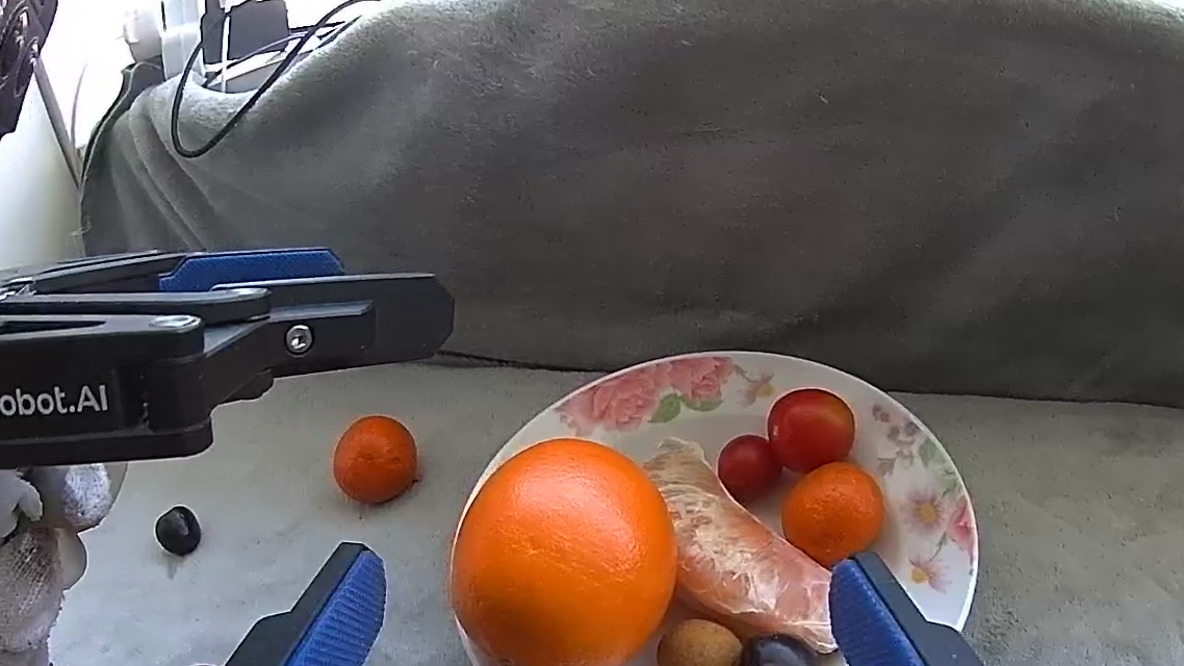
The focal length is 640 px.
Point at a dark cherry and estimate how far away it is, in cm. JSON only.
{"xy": [178, 531], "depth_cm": 26.5}
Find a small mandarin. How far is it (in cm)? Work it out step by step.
Location: (376, 458)
Endpoints: (375, 415), (375, 506)
Apparent span = 506 - 415 = 91 px
Physical span ≈ 4.1 cm
Depth = focal length · physical span / apparent span = 640 · 4.1 / 91 = 28.8 cm
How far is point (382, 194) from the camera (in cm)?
27.7
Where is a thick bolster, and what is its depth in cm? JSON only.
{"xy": [755, 164], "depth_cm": 23.6}
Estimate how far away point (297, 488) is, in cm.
29.7
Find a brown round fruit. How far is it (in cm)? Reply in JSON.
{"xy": [700, 659], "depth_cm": 17.7}
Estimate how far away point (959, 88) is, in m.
0.19
